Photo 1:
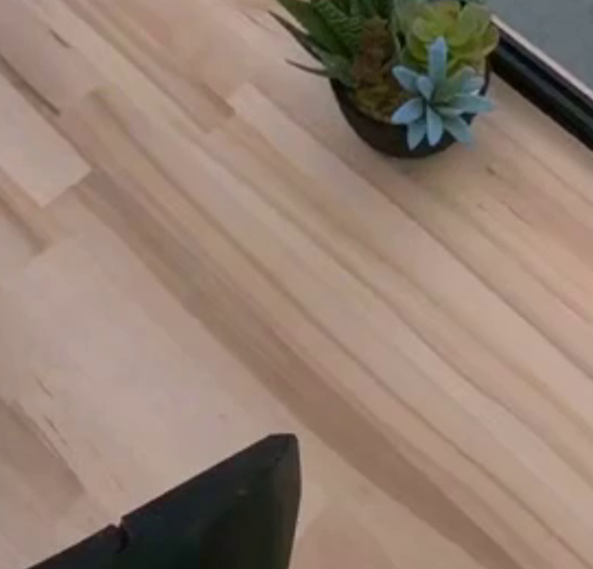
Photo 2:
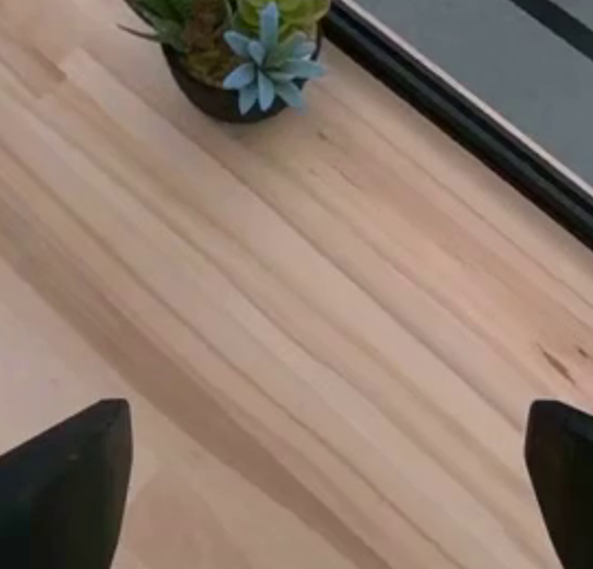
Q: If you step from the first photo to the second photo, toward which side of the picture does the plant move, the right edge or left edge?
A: left edge
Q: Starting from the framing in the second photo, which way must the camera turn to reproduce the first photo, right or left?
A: left
